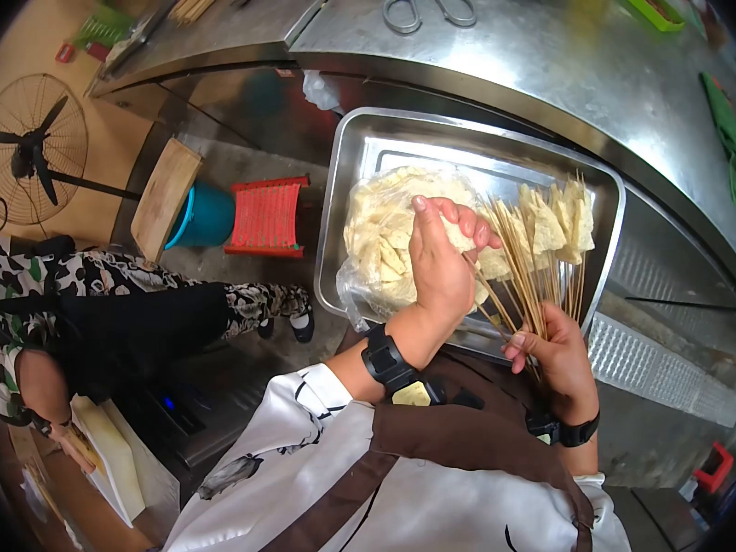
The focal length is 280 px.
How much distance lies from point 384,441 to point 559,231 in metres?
0.28

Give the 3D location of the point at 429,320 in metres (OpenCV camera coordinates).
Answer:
(0.055, 0.040, 0.248)

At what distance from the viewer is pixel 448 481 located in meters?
0.16

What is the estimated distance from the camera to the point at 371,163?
1.245 feet

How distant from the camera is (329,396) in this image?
26.3 cm

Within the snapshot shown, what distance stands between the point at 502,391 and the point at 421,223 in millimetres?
226

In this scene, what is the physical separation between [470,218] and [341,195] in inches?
7.74

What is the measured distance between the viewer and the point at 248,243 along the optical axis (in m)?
0.85

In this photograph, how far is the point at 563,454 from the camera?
24.3 cm

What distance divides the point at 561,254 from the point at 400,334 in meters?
0.22

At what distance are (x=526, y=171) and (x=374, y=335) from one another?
0.28 metres

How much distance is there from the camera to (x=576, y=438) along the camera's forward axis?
0.753 ft

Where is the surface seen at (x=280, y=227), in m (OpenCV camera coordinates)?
(-0.265, -0.145, 0.821)

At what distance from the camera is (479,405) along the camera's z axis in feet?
0.80

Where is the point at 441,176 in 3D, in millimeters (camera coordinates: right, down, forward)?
(96, -129, 344)

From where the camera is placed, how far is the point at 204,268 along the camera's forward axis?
128.1 centimetres

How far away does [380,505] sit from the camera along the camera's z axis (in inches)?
5.27

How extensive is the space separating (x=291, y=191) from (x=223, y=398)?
25.37 inches
